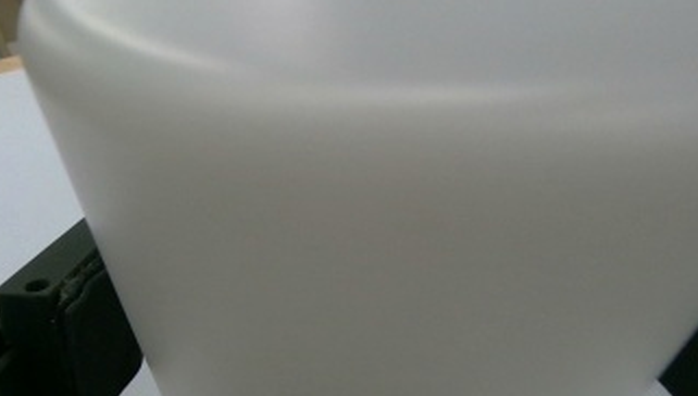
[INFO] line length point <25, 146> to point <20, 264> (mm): 96
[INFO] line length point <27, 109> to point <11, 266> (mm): 140
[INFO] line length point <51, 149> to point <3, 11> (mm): 1416
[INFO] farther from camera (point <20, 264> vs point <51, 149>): point <51, 149>
